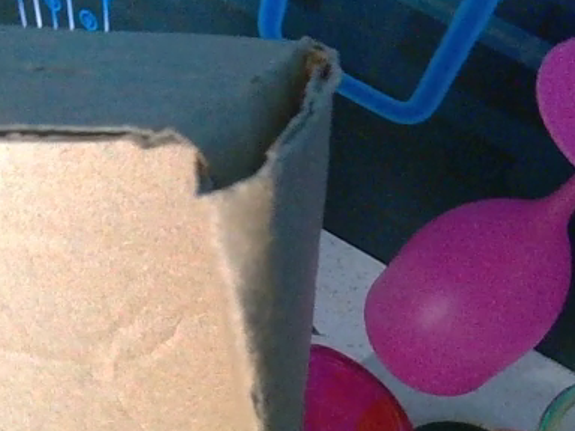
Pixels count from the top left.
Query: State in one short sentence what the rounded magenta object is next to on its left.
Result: The magenta object is next to a cardboard box.
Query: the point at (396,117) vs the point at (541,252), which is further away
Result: point at (396,117)
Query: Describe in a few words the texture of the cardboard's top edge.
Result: rough, torn and uneven
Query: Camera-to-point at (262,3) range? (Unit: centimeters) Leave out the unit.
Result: 39
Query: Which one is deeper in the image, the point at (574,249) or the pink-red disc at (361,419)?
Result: point at (574,249)
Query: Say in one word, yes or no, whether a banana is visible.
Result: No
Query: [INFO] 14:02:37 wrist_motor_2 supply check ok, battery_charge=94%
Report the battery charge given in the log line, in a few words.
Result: 94%
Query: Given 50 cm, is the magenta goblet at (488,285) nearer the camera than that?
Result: yes
